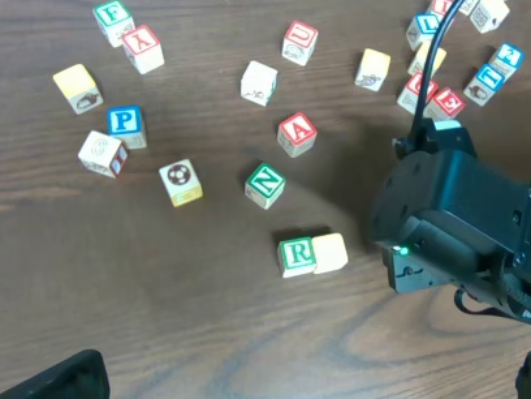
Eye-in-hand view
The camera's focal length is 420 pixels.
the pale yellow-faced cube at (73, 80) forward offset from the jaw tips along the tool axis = 36 cm
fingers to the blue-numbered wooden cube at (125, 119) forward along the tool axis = 34 cm
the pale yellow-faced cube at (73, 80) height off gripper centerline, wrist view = up 2 cm
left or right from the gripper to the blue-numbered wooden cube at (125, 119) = left
